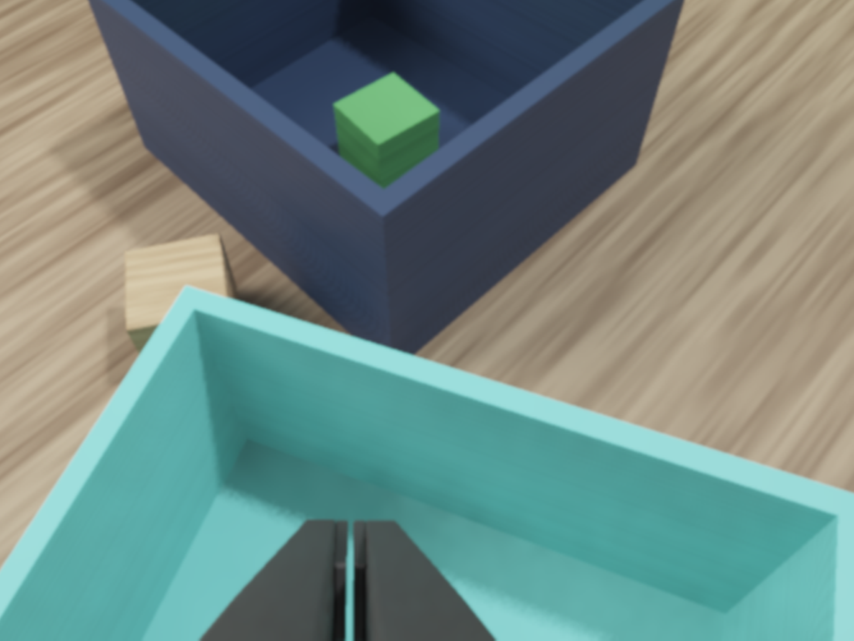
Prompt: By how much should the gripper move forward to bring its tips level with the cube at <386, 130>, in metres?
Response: Approximately 0.130 metres.

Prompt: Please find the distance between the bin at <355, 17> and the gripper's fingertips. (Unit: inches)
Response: Approximately 10.1 inches.

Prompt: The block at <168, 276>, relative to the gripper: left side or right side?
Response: left

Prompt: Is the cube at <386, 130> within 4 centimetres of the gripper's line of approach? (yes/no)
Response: no

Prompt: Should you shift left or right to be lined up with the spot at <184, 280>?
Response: The spot at <184, 280>? left.

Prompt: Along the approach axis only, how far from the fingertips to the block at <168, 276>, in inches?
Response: Still 3.8 inches.

